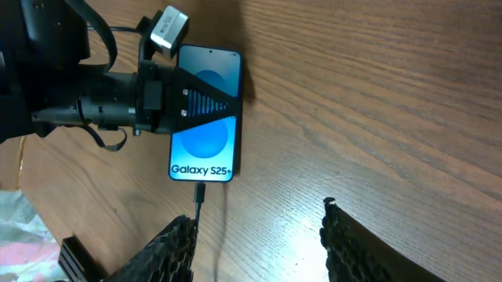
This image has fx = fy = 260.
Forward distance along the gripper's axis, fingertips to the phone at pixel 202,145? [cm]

I'd say 19.2 centimeters.

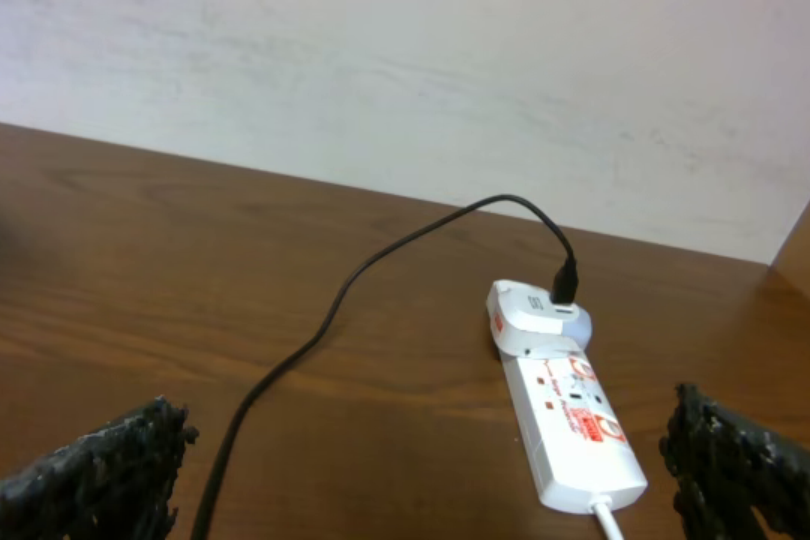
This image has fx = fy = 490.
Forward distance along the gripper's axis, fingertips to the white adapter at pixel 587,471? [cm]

I'd say 12.7 centimeters.

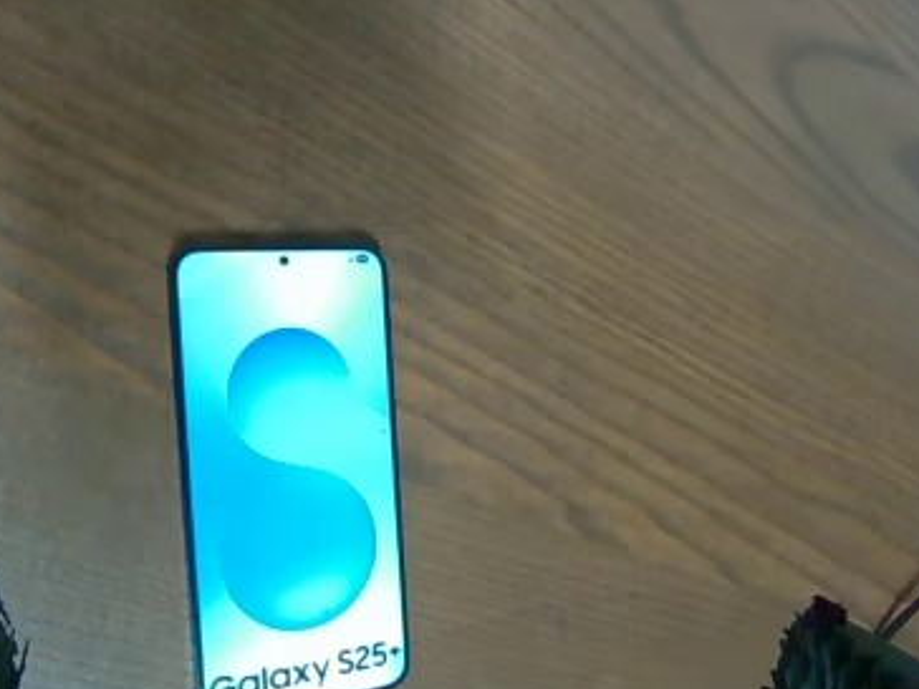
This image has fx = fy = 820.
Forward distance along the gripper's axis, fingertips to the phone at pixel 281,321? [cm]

I'd say 18.1 centimeters.

